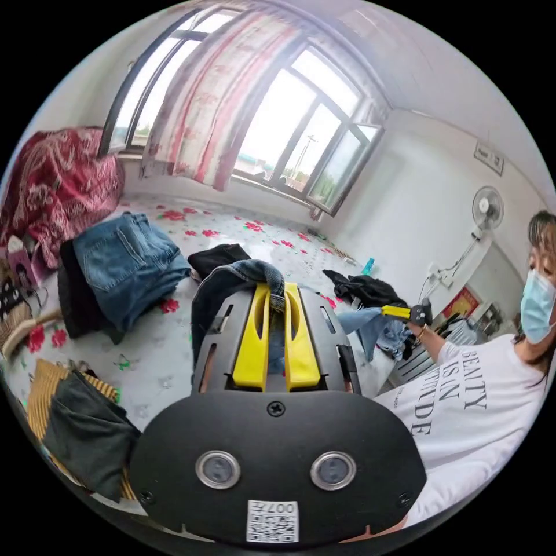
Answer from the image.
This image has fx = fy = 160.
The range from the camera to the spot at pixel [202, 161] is 3.7 ft.
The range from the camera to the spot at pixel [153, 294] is 1.3 ft.
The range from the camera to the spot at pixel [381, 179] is 5.5 ft.
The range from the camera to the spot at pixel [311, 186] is 7.0 ft.
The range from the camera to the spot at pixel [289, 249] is 4.9 ft.
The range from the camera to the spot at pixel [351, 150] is 5.5 ft.
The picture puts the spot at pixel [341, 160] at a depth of 6.0 ft.
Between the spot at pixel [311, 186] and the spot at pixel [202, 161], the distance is 5.1 ft.
